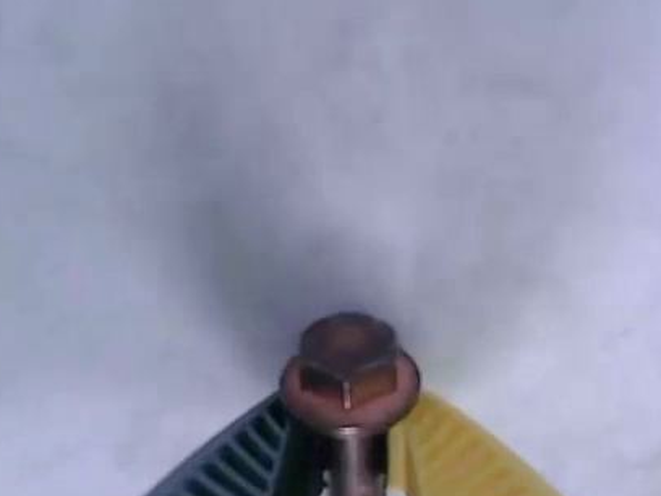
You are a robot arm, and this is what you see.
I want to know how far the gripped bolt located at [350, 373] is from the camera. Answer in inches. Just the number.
4.0

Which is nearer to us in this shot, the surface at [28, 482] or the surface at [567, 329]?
surface at [567, 329]

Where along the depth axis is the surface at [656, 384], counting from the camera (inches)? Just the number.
4.5

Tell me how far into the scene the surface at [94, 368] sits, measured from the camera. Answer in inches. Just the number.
4.9

